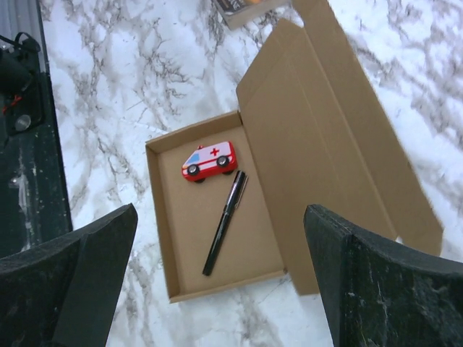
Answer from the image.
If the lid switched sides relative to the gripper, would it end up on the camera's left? Yes.
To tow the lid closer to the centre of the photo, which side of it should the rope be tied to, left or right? Left.
